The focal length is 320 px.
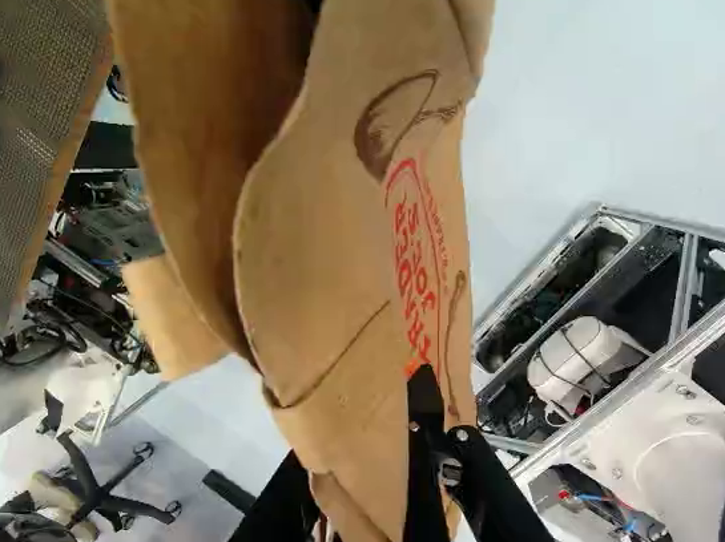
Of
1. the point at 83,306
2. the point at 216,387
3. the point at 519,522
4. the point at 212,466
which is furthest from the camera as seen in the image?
the point at 212,466

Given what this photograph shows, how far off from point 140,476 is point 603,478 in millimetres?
1895

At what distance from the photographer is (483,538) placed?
93 mm

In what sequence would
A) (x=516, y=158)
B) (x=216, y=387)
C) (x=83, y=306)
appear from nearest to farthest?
(x=83, y=306)
(x=516, y=158)
(x=216, y=387)

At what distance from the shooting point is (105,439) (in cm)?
144.9

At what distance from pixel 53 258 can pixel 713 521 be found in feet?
3.681

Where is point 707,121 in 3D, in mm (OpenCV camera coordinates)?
(849, -373, 723)

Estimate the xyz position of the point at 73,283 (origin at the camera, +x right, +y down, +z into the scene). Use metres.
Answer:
(-0.614, 0.029, 0.725)

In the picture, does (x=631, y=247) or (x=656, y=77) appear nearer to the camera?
(x=631, y=247)

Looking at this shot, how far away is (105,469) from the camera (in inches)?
59.64

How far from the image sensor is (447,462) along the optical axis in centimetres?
11.3

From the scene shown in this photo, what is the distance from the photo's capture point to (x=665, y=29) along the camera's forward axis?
70.0cm

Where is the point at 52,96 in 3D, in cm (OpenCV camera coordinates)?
(-31.1, -17.5, 35.2)

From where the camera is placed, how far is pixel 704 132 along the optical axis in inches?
28.71

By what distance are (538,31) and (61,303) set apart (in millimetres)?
1230

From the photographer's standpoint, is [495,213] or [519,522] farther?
[495,213]

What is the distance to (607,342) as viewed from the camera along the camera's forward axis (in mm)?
468

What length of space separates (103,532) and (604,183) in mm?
2827

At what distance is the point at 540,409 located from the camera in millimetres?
545

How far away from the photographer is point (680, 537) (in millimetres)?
285

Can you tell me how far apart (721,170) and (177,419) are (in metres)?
1.986

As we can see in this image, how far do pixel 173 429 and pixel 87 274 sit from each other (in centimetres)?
97.1

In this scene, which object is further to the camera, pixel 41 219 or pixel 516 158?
pixel 516 158
